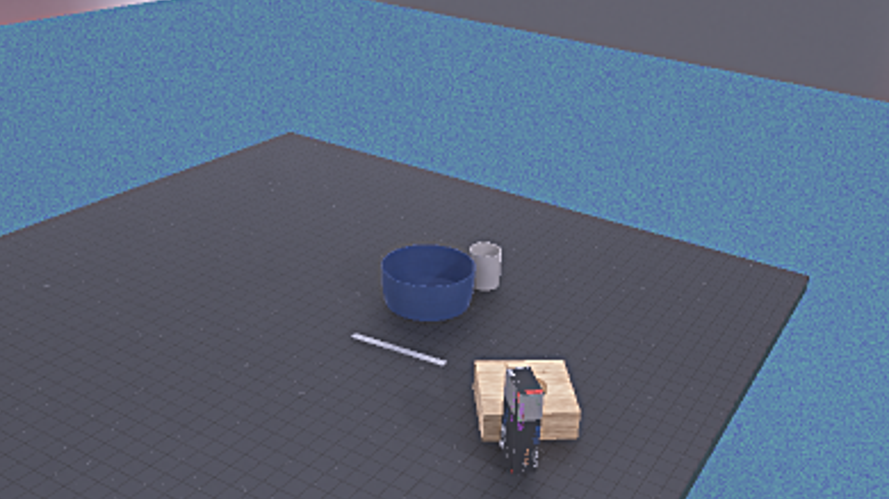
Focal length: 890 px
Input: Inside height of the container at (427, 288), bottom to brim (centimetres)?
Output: 5.2
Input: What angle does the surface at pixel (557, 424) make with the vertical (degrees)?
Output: 1
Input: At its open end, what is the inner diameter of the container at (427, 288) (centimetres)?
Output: 13.1
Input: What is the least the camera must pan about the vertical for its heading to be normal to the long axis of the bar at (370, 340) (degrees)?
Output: 28
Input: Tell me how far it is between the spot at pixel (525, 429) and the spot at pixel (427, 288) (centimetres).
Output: 33.8
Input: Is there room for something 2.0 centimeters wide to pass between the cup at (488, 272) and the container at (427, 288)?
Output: No
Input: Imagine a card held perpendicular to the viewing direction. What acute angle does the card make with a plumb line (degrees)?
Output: 26
